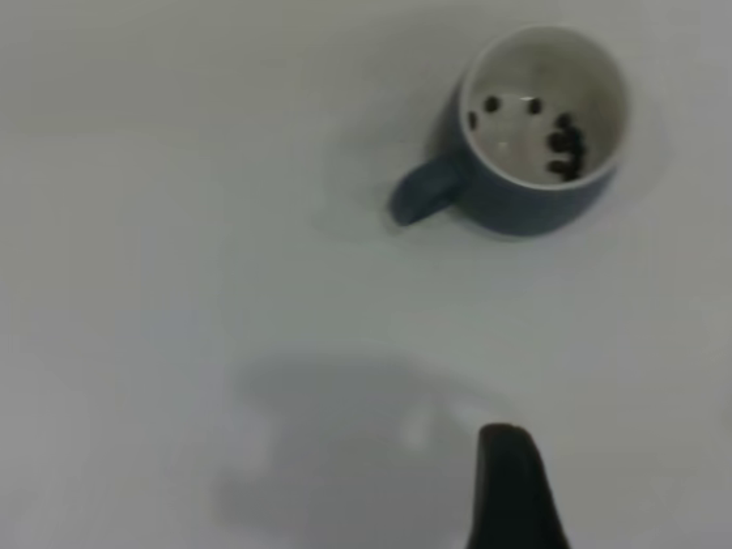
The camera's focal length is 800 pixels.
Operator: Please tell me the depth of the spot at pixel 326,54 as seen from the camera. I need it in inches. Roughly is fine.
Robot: Roughly 18 inches.
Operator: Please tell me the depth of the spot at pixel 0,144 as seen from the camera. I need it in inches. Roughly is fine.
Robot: Roughly 18 inches.
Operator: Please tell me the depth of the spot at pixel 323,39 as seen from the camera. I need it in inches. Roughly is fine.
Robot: Roughly 18 inches.
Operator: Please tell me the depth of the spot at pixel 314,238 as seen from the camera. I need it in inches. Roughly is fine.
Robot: Roughly 18 inches.
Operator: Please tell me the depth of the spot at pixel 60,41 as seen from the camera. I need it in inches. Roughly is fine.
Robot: Roughly 18 inches.
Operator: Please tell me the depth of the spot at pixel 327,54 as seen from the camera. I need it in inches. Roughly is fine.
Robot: Roughly 18 inches.
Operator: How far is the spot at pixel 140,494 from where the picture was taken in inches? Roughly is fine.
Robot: Roughly 17 inches.
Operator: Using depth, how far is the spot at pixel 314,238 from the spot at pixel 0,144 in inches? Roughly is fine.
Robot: Roughly 7 inches.
